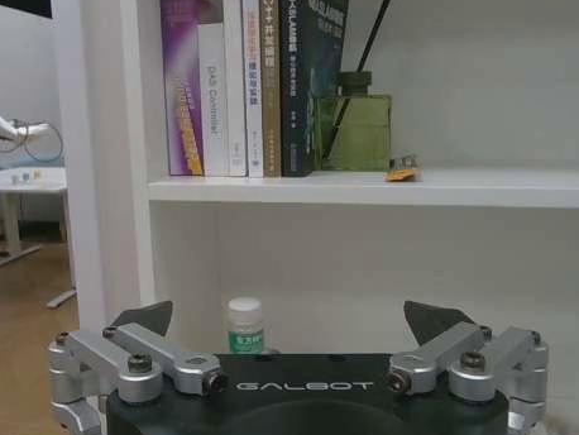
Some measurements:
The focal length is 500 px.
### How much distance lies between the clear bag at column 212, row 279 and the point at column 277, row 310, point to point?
This image doesn't seem to have a clear bag in it.

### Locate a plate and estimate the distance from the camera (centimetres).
This image doesn't seem to have a plate in it.

### Locate a small bottle with one point.
column 245, row 324

### Is the gap between the camera and the point at column 73, row 22 smaller than 140 centimeters?
Yes.

### depth from camera for the point at column 17, row 292
About 316.1 centimeters.

